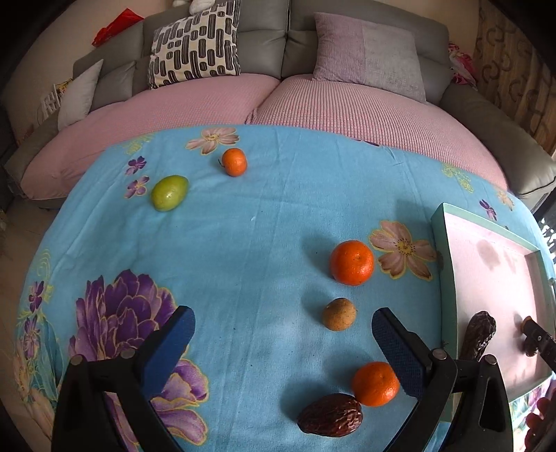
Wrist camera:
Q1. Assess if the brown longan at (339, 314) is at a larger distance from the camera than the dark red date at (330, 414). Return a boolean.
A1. true

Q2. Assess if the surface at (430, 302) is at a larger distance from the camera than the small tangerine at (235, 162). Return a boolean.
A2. false

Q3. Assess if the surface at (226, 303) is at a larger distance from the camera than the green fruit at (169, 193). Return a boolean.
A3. false

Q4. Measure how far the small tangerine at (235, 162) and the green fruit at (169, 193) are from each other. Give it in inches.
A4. I'd say 3.4 inches.

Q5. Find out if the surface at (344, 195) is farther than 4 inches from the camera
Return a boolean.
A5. true

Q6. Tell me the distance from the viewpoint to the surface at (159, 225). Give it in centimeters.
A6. Roughly 21.3 centimeters.

